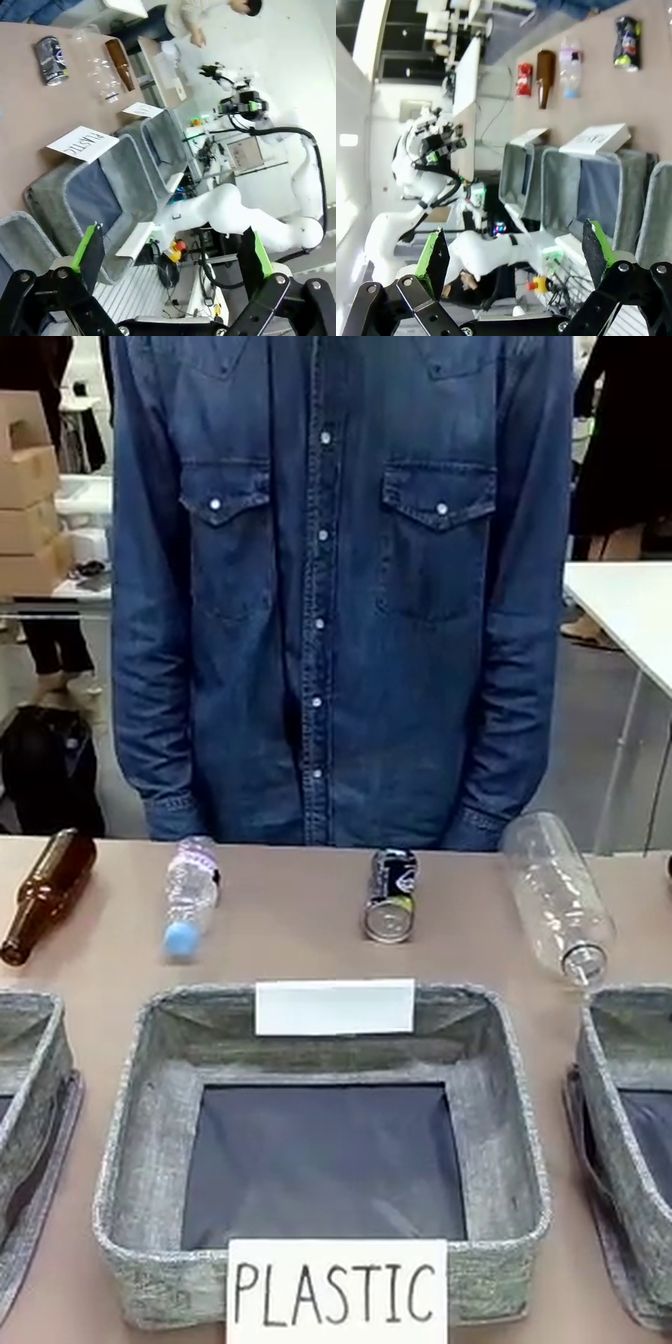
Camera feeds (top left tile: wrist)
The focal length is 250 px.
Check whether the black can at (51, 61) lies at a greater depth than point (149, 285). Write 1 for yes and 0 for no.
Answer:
0
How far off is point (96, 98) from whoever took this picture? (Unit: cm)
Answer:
68.2 centimeters
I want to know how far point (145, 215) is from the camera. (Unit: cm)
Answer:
64.2 centimeters
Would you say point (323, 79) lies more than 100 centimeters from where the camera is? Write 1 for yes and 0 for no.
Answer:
1
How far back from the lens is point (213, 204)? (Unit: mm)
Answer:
860 millimeters
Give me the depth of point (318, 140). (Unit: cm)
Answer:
301.2 centimeters
